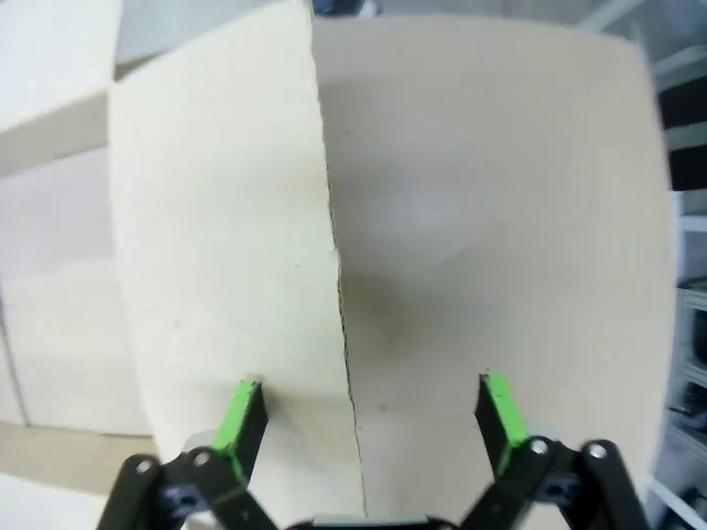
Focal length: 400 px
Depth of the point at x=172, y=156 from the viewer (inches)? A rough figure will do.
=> 6
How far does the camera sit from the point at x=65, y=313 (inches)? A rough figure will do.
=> 11
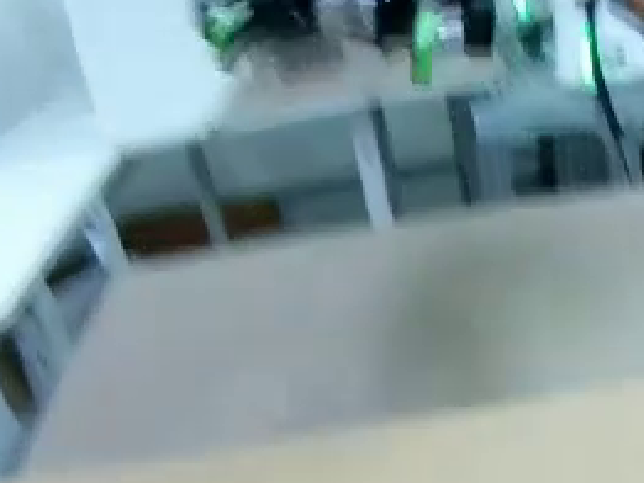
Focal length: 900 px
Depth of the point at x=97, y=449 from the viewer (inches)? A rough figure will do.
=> 24
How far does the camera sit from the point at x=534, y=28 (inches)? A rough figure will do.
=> 82
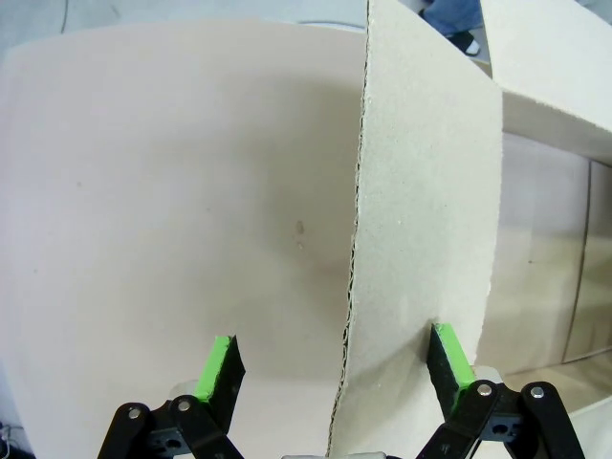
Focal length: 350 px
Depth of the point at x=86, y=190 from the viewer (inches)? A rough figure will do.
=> 10
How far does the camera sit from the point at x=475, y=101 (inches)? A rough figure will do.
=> 5
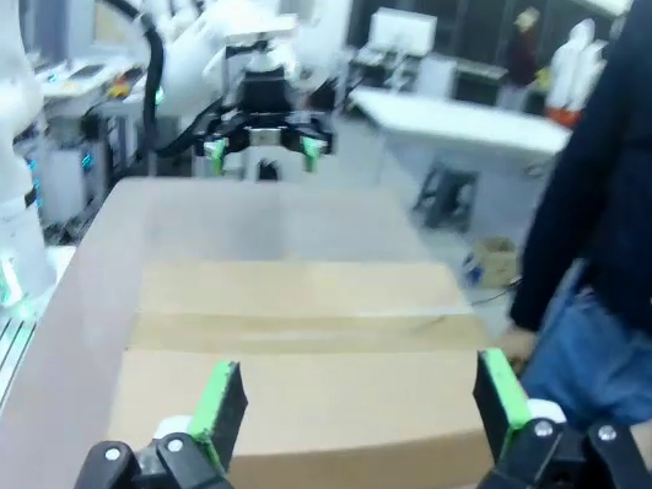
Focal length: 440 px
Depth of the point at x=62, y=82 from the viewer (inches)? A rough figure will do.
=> 76
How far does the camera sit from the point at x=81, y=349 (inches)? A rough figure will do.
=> 19
